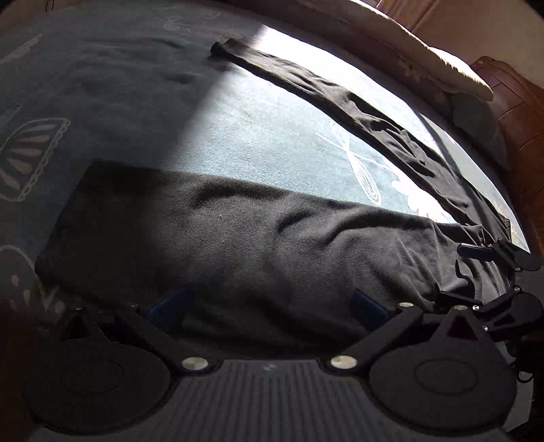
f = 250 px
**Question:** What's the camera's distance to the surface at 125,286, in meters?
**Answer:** 0.136 m.

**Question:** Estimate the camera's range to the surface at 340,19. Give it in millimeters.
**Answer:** 665 mm.

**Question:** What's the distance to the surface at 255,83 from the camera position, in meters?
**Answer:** 0.313 m.

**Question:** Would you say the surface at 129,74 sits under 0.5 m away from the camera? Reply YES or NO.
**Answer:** YES.

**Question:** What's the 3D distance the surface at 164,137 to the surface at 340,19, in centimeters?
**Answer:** 90.0 cm.

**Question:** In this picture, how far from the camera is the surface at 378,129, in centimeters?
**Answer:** 39.4 cm.

